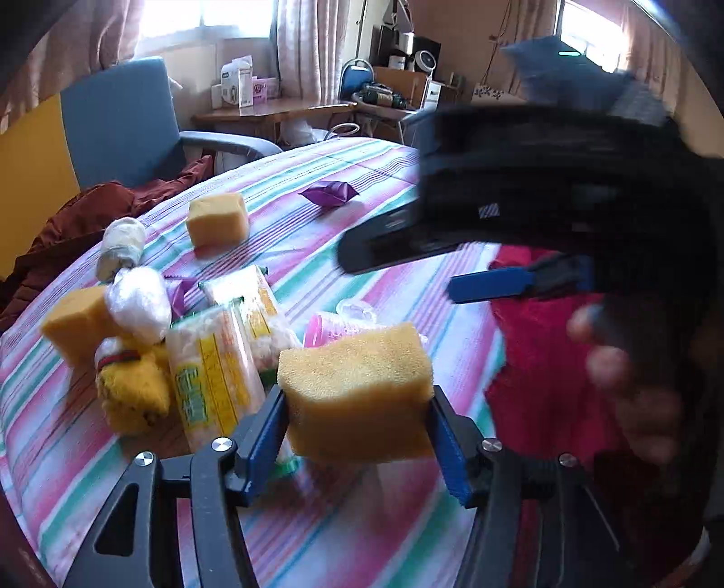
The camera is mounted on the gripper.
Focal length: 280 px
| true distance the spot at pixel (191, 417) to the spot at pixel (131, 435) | 6.7 centimetres |
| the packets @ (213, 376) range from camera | 13.4 centimetres |
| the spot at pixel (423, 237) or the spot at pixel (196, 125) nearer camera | the spot at pixel (423, 237) |
